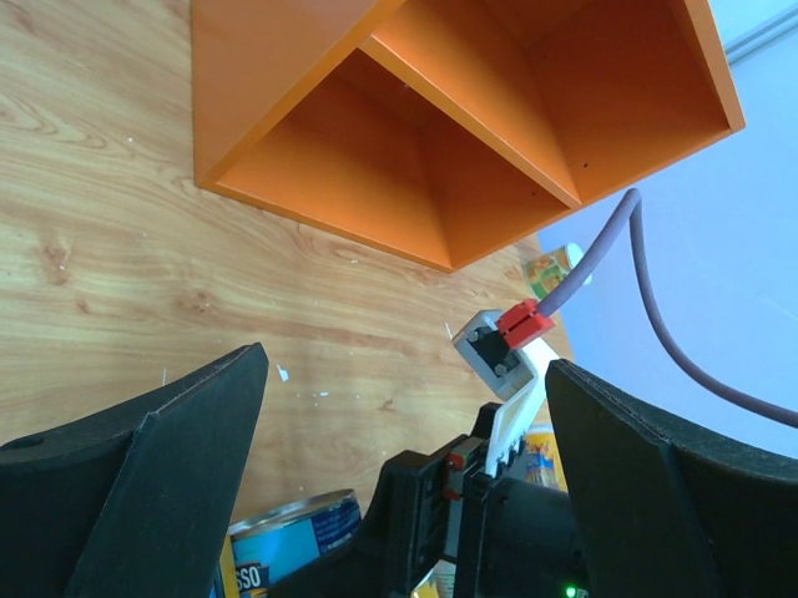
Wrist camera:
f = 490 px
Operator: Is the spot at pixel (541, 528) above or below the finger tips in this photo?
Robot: below
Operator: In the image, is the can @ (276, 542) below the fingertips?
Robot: yes
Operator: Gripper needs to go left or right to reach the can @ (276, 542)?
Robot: left
